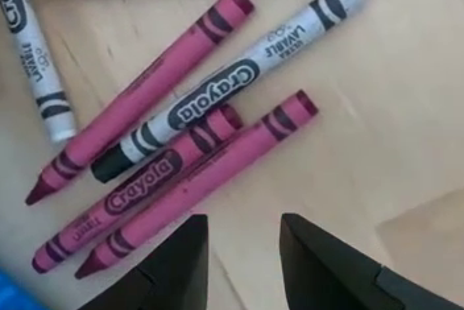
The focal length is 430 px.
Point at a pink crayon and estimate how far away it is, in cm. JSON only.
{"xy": [288, 118], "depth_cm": 11.5}
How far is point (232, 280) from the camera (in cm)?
13.2
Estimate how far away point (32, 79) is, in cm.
12.7
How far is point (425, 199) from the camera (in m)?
0.117
